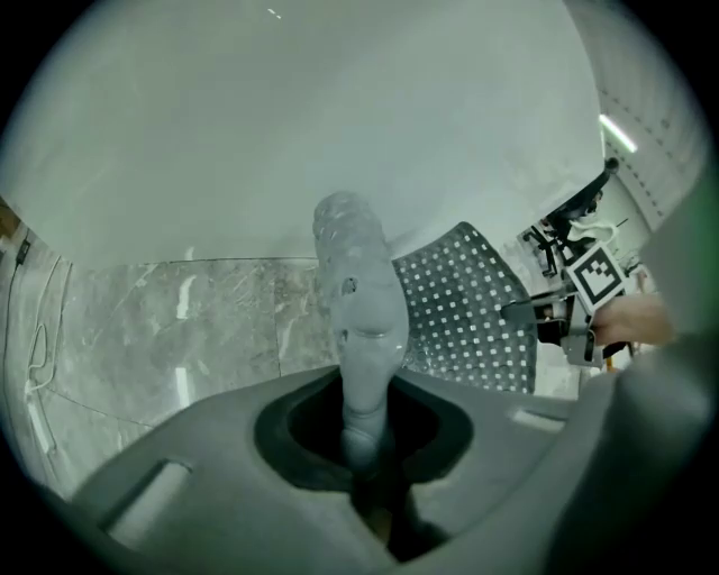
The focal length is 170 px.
In this image, the depth of point [228, 273] is roughly 31.3 cm.
Measured from the camera, point [399, 209] is 29.9 cm away.
When point [467, 151] and point [511, 265] are compared by camera distance, the farther is point [511, 265].
